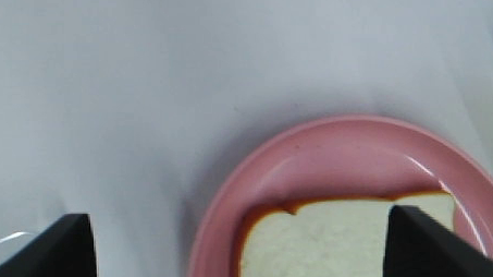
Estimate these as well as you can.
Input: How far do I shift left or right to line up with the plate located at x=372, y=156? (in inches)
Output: right 3.4
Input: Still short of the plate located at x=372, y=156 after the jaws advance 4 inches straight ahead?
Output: Yep.
